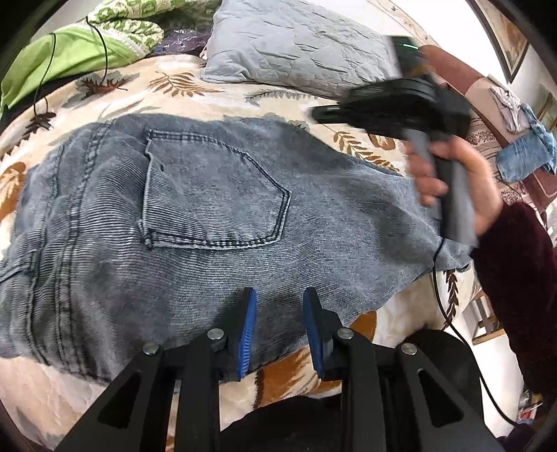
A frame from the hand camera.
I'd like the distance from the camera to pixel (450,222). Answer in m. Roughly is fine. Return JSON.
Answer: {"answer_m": 0.14}
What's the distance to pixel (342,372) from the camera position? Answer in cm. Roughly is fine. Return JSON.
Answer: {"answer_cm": 6}
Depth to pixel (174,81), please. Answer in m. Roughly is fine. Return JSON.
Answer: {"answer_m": 0.29}
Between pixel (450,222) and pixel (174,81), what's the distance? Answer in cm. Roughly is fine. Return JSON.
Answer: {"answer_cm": 48}
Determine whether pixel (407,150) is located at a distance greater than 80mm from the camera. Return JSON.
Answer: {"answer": true}
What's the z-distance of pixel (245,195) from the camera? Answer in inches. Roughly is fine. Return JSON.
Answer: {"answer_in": 6}
